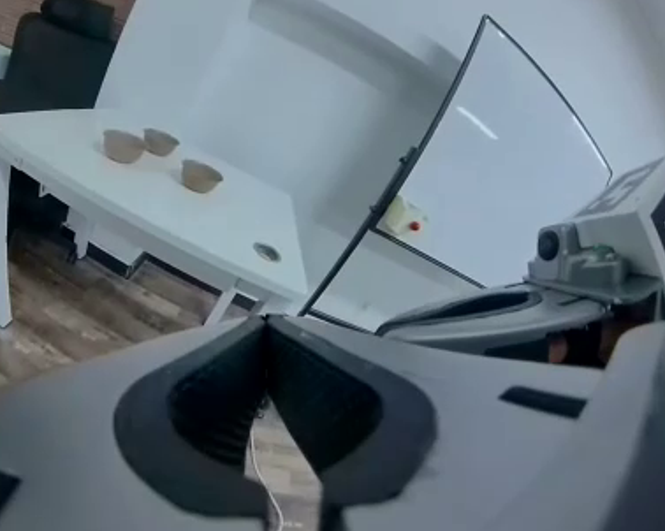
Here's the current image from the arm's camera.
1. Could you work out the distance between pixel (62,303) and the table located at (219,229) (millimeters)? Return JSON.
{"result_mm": 882}
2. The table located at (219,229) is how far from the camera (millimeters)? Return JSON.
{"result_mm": 508}
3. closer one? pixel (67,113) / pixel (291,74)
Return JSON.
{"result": "pixel (67,113)"}
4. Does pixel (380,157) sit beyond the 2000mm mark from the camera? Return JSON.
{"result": false}
